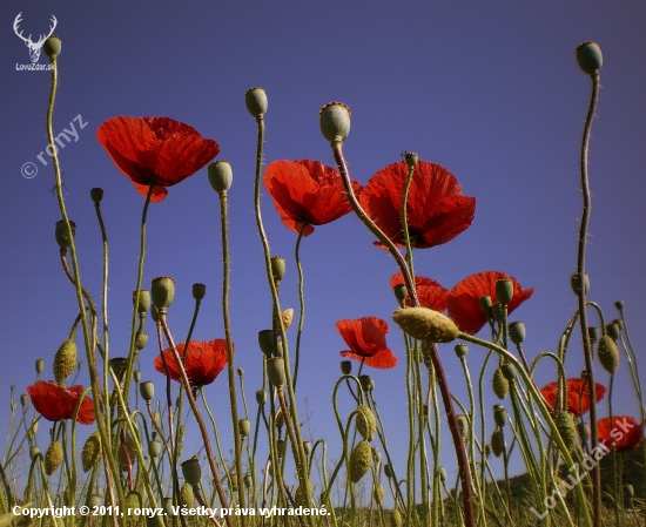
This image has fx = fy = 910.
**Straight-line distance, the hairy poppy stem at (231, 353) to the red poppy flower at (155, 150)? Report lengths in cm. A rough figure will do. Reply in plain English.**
Roughly 16 cm in a straight line.

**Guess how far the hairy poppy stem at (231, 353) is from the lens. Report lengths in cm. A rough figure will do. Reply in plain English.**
It's 42 cm away.

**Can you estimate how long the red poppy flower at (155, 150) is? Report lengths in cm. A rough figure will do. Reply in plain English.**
Roughly 7 cm at its longest.

